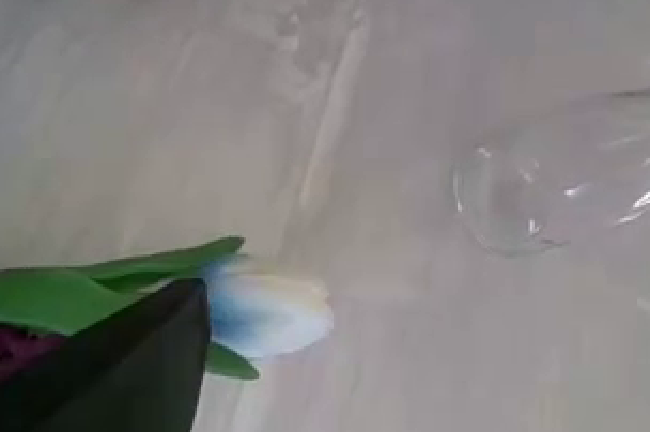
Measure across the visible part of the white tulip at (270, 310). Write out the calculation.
Physical size ≈ 3.2 cm
Edges: (264, 262), (276, 358)
Size in the image = √((276 - 264)² + (358 - 262)²) = 97 px
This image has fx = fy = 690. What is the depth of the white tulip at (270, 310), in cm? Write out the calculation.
Depth = focal length × physical size / size in the image = 690 × 3.2 / 97 = 22.8 cm
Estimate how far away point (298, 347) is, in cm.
23.2
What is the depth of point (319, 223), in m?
0.271
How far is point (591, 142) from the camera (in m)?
0.358
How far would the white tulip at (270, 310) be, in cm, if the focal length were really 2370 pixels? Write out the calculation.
Depth = focal length × physical size / size in the image = 2370 × 3.2 / 97 = 78.2 cm
